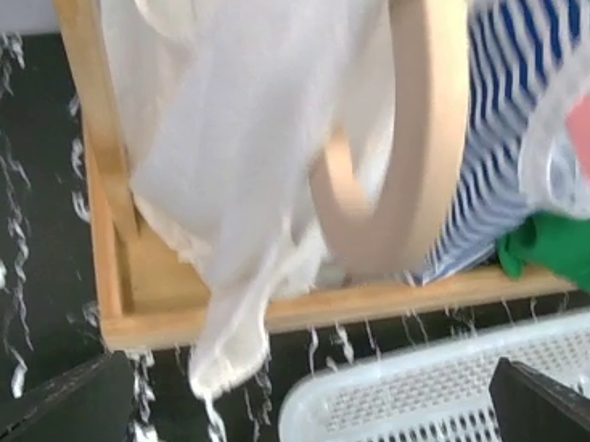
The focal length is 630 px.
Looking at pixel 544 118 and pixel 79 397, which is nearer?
pixel 79 397

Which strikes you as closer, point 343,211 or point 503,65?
point 343,211

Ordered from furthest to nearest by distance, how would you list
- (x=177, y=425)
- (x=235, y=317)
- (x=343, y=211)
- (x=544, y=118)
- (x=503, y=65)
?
(x=177, y=425) > (x=235, y=317) > (x=503, y=65) > (x=544, y=118) > (x=343, y=211)

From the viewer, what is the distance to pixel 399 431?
0.511 metres

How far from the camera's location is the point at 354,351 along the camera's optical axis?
21.34 inches

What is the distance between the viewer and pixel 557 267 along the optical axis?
1.518ft

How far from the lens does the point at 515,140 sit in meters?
0.252

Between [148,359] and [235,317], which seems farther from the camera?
[148,359]

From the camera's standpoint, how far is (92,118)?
385 mm

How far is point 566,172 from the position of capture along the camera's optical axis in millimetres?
251

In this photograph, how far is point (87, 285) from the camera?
0.531m

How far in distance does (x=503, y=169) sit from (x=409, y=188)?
0.167m

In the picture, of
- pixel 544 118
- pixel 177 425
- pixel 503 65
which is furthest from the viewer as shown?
pixel 177 425

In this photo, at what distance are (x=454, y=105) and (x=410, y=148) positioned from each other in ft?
0.035

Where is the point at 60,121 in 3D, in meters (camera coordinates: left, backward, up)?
(0.215, -0.595, 0.090)

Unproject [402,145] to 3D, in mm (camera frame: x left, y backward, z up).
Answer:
(-19, -112, 13)

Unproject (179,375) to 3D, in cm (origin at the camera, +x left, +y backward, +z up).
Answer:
(9.5, -51.0, -12.7)

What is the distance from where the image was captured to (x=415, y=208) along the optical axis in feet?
0.368

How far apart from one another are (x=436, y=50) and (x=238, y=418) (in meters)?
0.447

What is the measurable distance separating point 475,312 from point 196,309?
0.258m

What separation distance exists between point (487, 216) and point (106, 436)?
0.222m

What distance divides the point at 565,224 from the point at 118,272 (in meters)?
0.332

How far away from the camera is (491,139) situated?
0.267m
